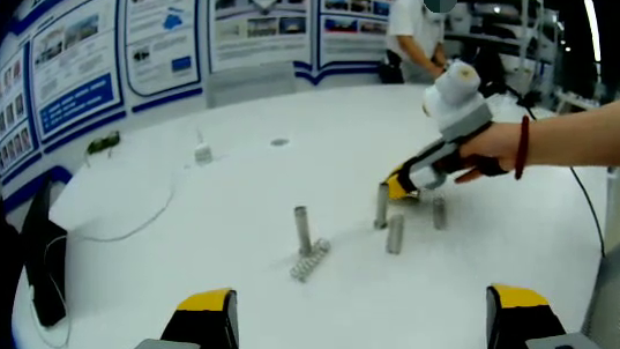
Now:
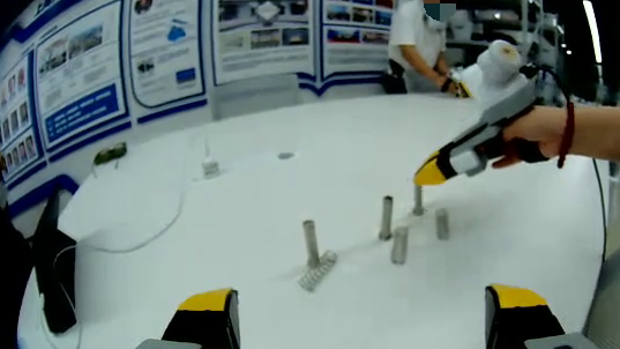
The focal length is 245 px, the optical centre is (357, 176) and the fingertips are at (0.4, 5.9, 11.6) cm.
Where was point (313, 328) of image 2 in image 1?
[305, 321]
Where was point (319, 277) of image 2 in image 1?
[312, 266]
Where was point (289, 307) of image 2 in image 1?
[282, 299]
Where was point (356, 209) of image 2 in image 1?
[350, 196]
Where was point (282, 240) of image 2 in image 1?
[273, 228]
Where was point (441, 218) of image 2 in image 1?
[438, 208]
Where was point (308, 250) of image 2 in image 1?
[300, 238]
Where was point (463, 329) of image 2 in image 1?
[461, 325]
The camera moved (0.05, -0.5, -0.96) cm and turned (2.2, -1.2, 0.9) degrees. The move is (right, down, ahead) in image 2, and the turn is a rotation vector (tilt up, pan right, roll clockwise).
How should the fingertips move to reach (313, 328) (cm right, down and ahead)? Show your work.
Match in image 1: (305, 321)
Lens distortion: too large to triangulate
Estimated depth ≈ 18.6 cm
Right of the camera ≈ -3.9 cm
Down from the camera ≈ 13.6 cm
From the fingertips = (right, down, depth) - fingertips = (-3.9, 13.6, 18.6) - (0.4, 5.9, 11.6) = (-4.3, 7.7, 7.0) cm
Between the fingers? no
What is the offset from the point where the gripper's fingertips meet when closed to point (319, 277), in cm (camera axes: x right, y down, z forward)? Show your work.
Match in image 1: (312, 266)
Lens distortion: small
Corrected for the turn = (312, 266) rotated by (-2.2, 1.2, -0.9) degrees = (318, 277)
Parallax in x = 318 - 319 = -1 px, too small to triangulate
Estimated depth ≈ 24.1 cm
Right of the camera ≈ -4.0 cm
Down from the camera ≈ 10.7 cm
From the fingertips = (right, down, depth) - fingertips = (-4.0, 10.7, 24.1) - (0.4, 5.9, 11.6) = (-4.4, 4.8, 12.5) cm
Between the fingers? no
